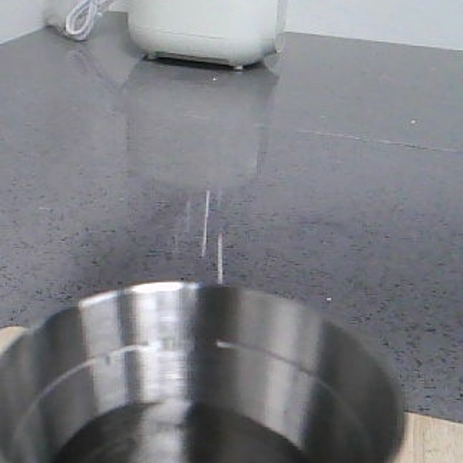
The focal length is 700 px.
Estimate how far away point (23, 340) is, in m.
0.088
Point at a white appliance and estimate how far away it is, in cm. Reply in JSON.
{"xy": [198, 7], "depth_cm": 90.7}
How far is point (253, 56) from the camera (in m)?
0.942
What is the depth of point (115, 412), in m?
0.102
